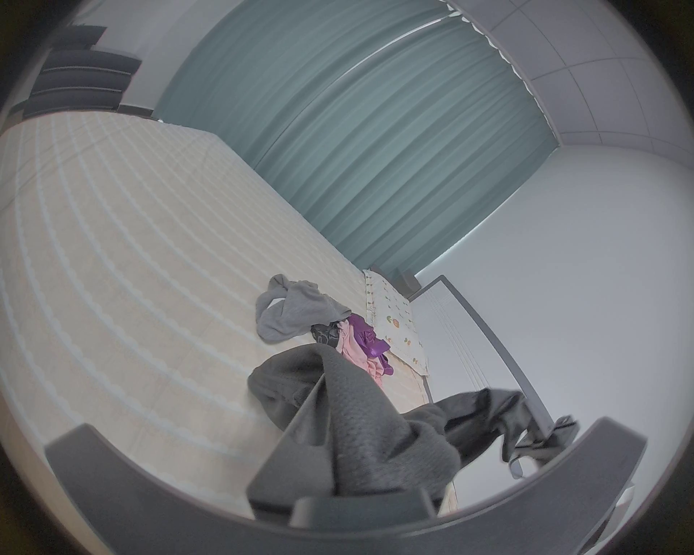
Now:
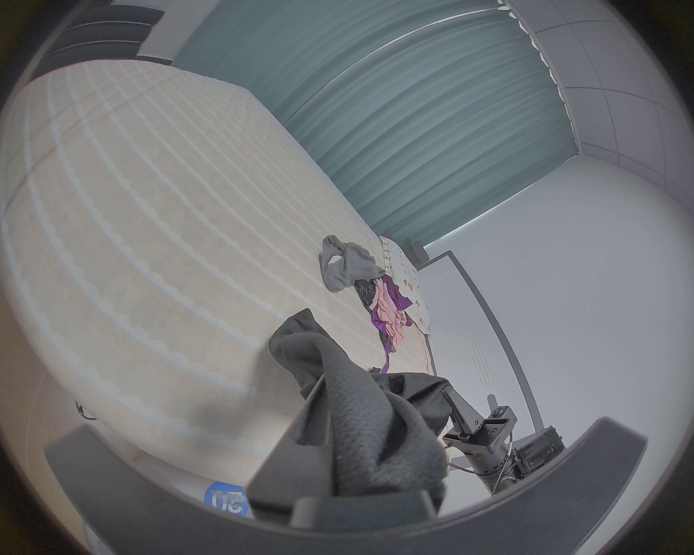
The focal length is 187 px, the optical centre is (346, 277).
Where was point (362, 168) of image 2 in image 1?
[337, 200]
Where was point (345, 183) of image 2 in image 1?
[323, 218]
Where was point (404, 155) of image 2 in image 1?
[379, 182]
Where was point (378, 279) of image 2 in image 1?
[343, 321]
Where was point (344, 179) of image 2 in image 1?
[322, 213]
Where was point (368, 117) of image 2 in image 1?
[338, 148]
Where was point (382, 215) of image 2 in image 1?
[365, 247]
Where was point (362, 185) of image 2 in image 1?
[341, 218]
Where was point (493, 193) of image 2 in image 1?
[480, 205]
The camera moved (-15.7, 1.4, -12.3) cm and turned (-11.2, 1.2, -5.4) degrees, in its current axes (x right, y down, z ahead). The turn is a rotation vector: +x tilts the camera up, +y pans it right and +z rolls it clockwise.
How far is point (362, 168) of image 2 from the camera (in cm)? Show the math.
Match in image 1: (337, 200)
Lens distortion: too large to triangulate
Depth by eye ≈ 143.8 cm
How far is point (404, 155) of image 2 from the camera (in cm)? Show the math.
Match in image 1: (379, 182)
Lens distortion: too large to triangulate
Depth by eye ≈ 134.2 cm
